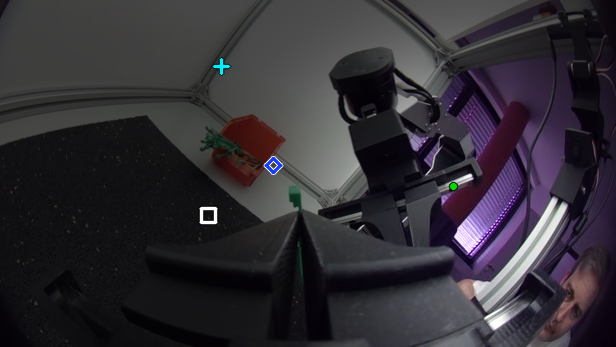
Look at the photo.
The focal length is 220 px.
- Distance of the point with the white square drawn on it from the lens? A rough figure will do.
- ~368 millimetres.
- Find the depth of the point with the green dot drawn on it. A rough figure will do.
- ~155 millimetres.
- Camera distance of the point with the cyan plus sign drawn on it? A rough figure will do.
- ~786 millimetres.
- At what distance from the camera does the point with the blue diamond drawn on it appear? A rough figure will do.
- ~808 millimetres.
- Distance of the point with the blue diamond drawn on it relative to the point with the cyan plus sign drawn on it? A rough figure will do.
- ~450 millimetres.
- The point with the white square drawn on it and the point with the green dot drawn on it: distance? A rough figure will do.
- ~378 millimetres.
